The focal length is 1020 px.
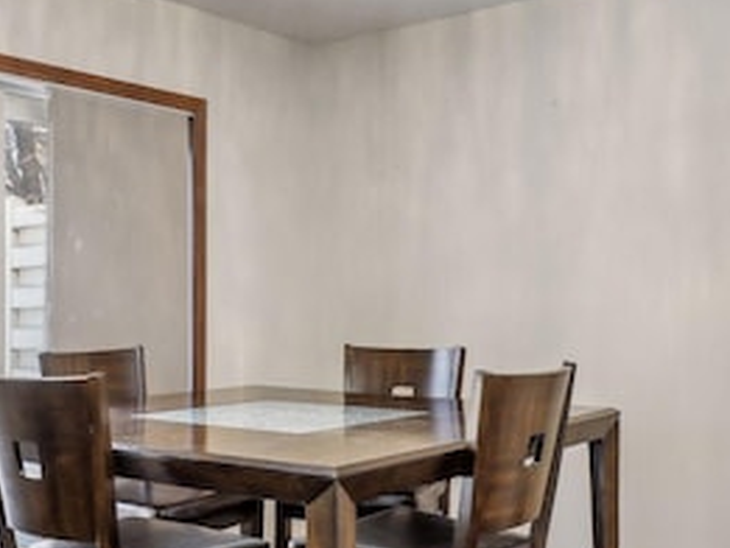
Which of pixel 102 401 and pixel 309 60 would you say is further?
pixel 309 60

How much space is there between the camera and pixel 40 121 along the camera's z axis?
3565 mm

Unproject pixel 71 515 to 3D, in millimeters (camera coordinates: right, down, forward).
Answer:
(-588, 484, 1968)

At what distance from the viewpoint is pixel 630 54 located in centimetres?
387

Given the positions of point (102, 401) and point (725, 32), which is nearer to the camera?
point (102, 401)

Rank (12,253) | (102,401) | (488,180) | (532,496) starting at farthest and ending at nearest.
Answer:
(488,180) > (12,253) > (532,496) > (102,401)

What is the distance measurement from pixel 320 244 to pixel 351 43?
0.90m

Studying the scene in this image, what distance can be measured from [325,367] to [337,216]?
0.69 metres

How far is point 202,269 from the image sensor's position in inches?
163

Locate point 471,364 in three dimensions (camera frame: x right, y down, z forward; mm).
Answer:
(426, 376, 4223)

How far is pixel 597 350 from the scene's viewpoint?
3.90m

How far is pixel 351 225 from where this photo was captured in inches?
181

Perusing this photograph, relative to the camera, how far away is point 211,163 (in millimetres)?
4189

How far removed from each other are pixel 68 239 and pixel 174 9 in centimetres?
105

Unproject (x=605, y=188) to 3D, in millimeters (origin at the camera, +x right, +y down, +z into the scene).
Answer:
(875, -309, 3898)

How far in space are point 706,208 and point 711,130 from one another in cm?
27

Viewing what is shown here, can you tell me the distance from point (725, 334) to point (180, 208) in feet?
6.84

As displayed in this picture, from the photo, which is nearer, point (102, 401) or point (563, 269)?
point (102, 401)

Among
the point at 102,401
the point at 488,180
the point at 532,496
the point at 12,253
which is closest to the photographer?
the point at 102,401

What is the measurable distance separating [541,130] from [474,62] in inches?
16.6

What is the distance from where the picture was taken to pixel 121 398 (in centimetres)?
306

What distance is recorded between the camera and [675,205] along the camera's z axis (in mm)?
3753

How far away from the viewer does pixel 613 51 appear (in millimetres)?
3912
